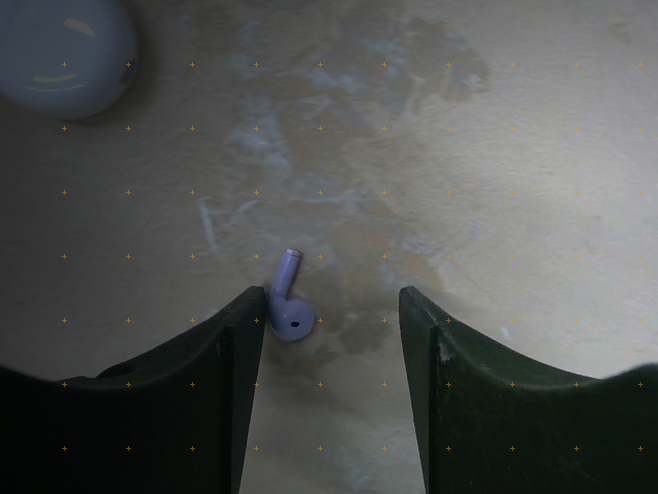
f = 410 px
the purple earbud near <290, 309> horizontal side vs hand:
left
